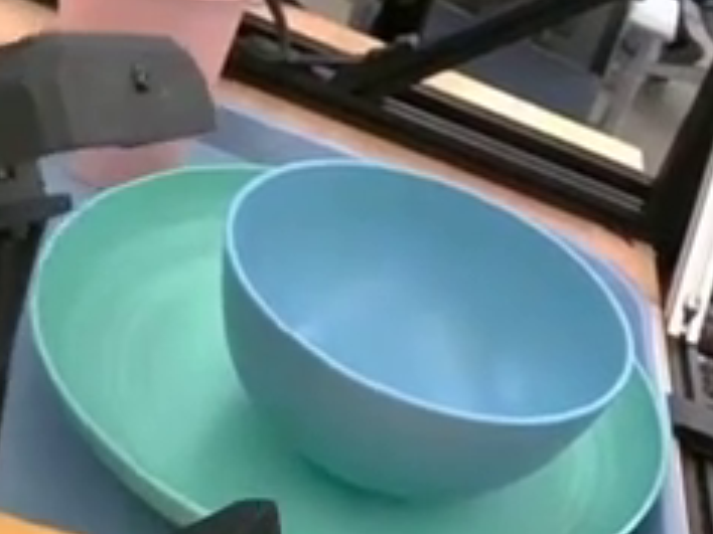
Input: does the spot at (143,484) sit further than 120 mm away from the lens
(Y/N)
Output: Y
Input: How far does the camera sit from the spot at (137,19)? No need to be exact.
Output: ~44 cm
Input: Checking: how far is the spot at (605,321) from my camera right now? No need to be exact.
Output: ~37 cm
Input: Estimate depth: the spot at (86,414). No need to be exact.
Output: ~32 cm
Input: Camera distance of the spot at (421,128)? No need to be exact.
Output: ~65 cm
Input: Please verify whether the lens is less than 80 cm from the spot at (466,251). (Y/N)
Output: Y
